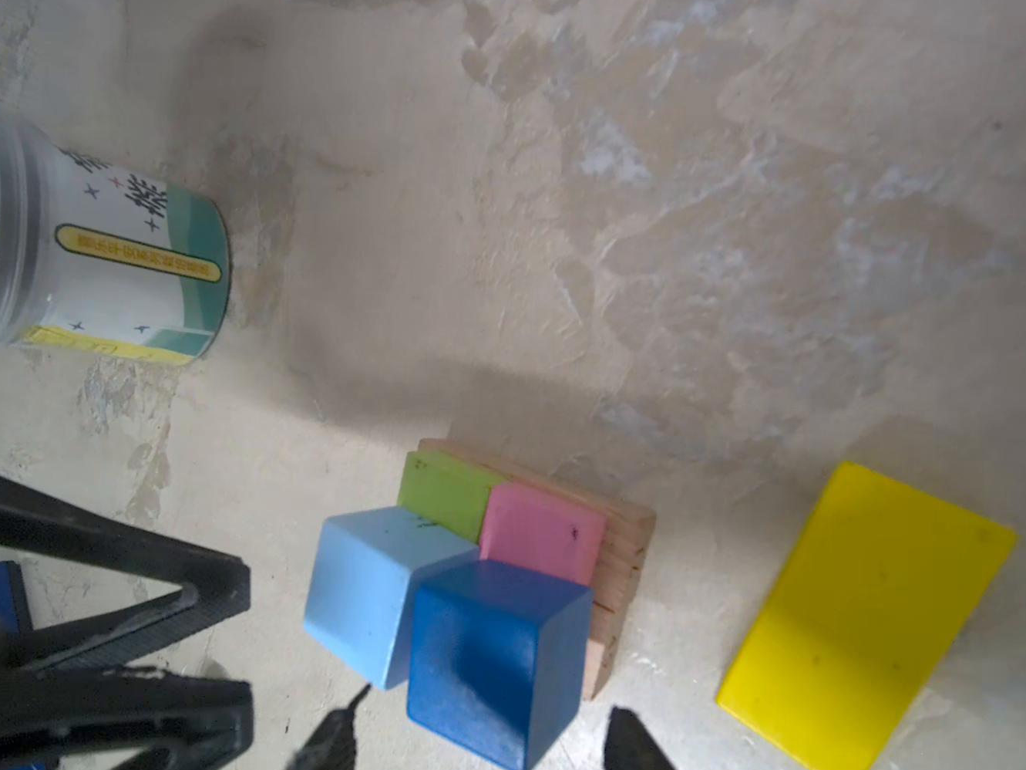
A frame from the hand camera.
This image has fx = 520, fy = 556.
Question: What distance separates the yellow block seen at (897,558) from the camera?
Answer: Estimated at 0.105 meters.

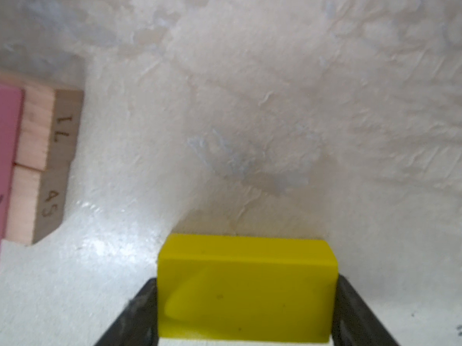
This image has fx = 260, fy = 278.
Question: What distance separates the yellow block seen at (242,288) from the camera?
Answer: Estimated at 0.087 meters.

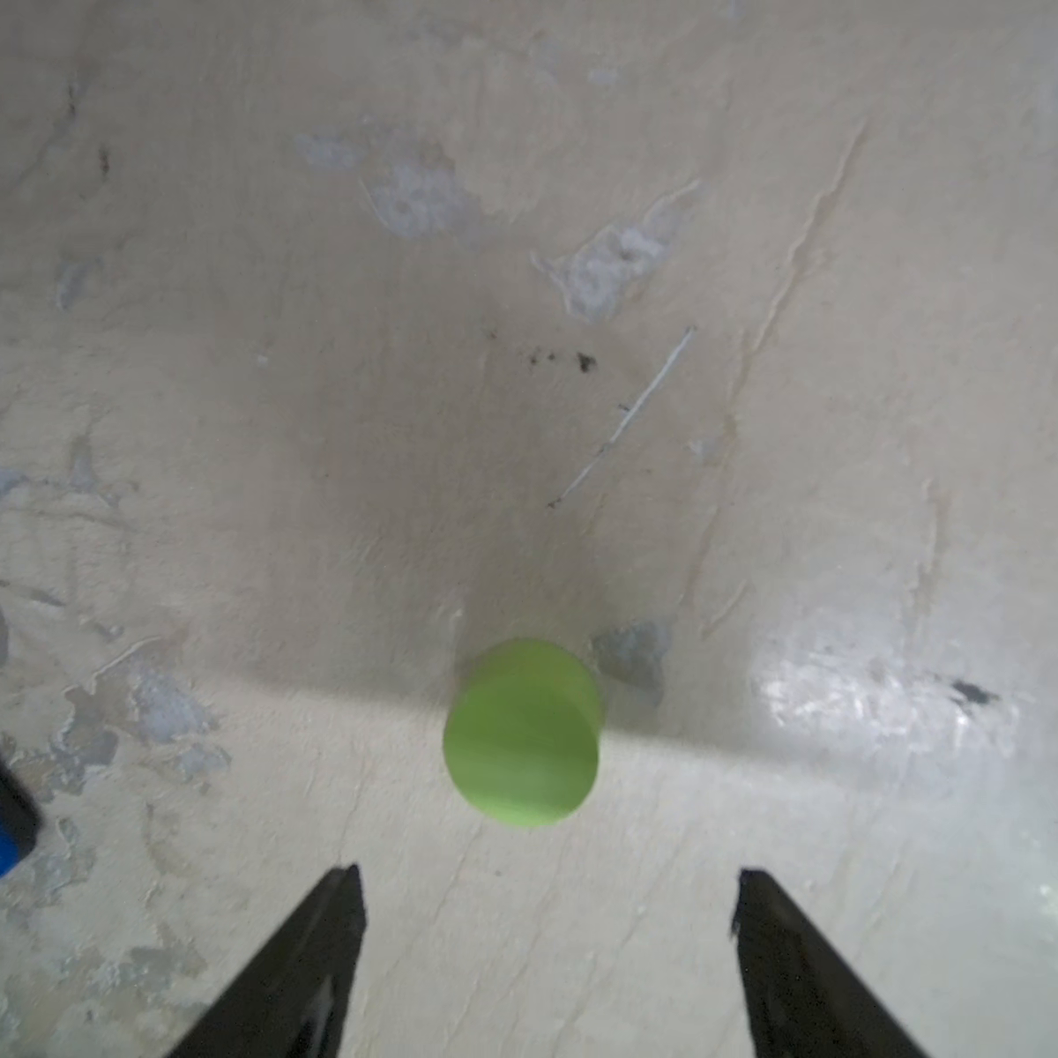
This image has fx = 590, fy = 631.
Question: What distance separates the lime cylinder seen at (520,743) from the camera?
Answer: Estimated at 0.111 meters.

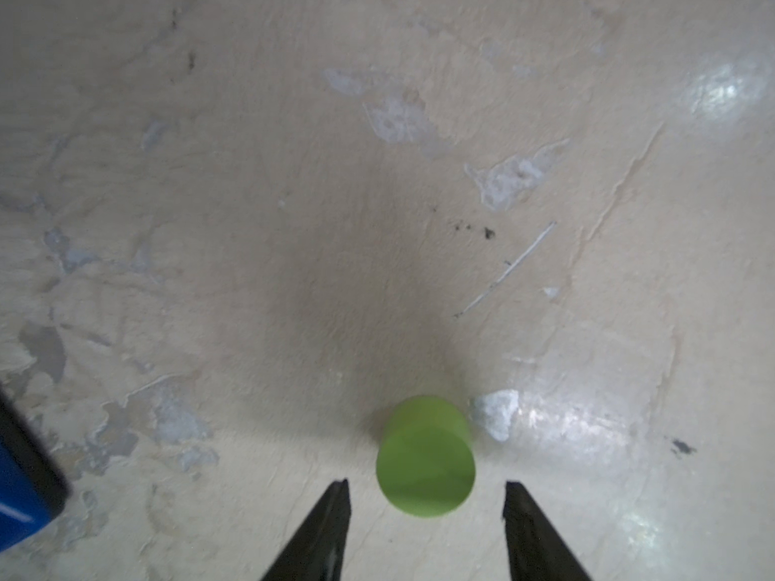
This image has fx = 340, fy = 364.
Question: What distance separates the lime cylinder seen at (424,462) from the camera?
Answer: Estimated at 0.099 meters.

